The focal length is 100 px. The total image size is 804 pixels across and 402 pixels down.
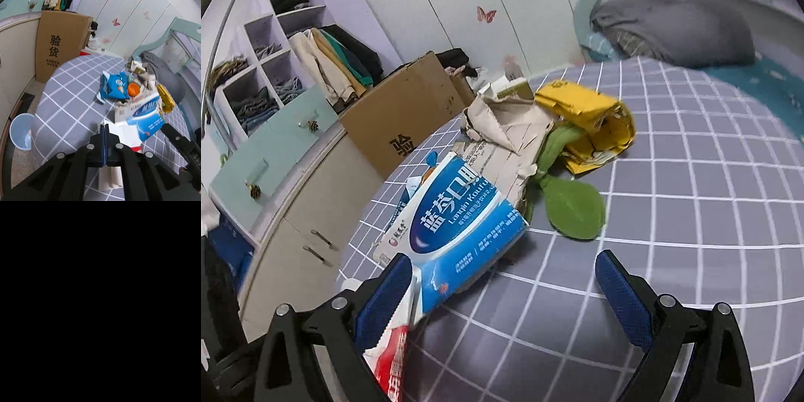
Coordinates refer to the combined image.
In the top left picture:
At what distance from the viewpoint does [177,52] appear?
3.956 feet

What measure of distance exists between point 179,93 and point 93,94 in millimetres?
1484

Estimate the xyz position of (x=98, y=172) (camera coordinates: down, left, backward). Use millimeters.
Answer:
(104, 4, -108)

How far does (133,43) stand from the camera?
49.89 inches

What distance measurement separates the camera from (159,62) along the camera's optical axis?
1191 mm

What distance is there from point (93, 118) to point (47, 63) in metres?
0.949

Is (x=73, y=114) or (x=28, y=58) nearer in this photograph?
(x=73, y=114)

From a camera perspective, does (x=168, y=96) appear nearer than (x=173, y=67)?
Yes

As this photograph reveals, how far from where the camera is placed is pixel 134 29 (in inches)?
42.51

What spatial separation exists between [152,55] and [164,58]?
0.441m

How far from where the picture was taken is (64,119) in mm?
147

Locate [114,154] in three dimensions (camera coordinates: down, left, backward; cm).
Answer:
(4.5, -1.2, -6.9)

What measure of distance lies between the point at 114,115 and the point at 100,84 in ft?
0.287

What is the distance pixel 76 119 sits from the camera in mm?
155

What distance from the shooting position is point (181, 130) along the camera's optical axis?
0.287 metres

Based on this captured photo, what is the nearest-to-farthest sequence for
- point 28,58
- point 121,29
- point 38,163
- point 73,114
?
point 38,163 < point 73,114 < point 28,58 < point 121,29

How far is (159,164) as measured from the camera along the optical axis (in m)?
0.048
